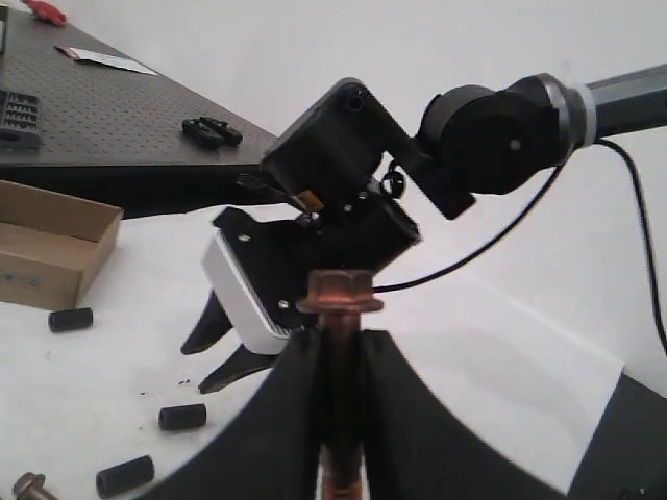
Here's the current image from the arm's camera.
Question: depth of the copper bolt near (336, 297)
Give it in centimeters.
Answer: It's 11.1 centimeters away.

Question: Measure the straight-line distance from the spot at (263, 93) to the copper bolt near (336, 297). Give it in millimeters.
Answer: Just about 1028 millimeters.

